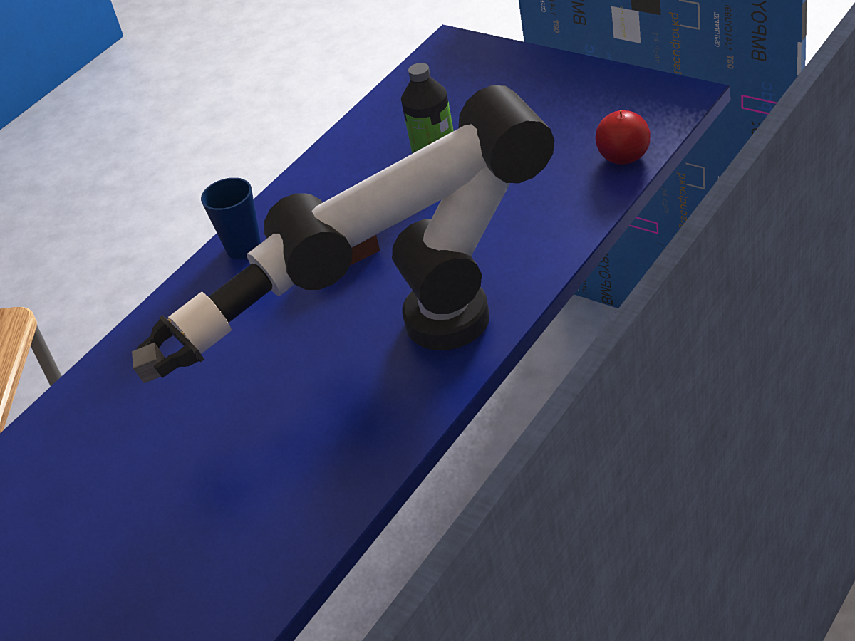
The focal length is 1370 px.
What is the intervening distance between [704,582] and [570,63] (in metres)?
0.930

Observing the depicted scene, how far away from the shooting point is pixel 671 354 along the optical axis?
131.8cm

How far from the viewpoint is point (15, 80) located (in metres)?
3.921

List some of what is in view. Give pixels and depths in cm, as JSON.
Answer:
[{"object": "bottle", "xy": [425, 108], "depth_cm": 198.3}]

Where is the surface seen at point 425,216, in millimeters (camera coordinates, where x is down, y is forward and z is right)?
(-149, 1972, -3)

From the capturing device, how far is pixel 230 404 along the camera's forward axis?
5.754 feet

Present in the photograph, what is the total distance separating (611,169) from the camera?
6.508 feet

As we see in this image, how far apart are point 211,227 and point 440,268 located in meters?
1.844

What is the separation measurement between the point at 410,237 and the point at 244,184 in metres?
0.332

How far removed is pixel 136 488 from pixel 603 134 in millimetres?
816

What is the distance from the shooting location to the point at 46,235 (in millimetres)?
3517

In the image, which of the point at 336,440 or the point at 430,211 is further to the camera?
the point at 430,211

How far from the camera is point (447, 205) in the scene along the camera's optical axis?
1.678 meters

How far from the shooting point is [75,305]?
3.288 meters

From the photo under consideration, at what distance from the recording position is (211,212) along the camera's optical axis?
1905 millimetres

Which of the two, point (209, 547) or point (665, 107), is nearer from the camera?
point (209, 547)

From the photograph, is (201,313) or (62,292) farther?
(62,292)

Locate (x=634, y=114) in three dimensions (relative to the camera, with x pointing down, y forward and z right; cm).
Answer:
(-29.5, 195.8, 29.6)
